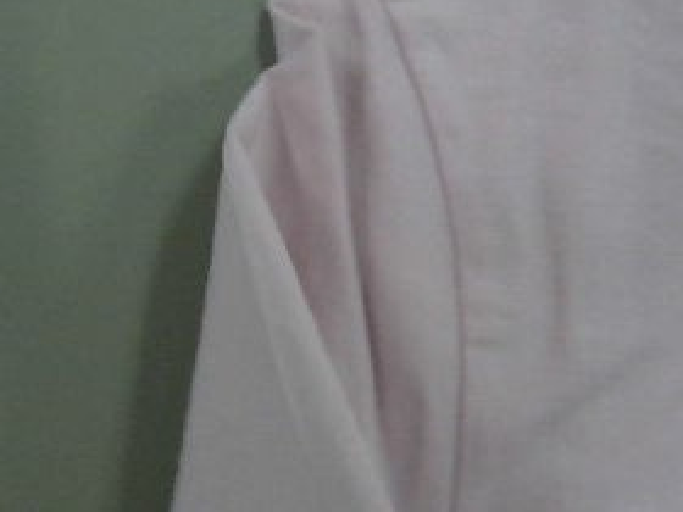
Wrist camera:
A string stretched from point (237, 354) to point (30, 198) would measure 0.060 metres.
In the real scene, point (347, 145) and point (652, 123) are separated by 0.079 metres, point to point.
From the lens, point (189, 128) is about 0.265 metres away.
Looking through the camera, point (271, 457) is about 0.236 metres away.
From the lens, point (420, 498) is about 0.260 metres away.
In this image, the depth of point (652, 123) is roughly 0.284 metres.
Along the camera's viewing axis, point (237, 354) is 0.243 metres out.
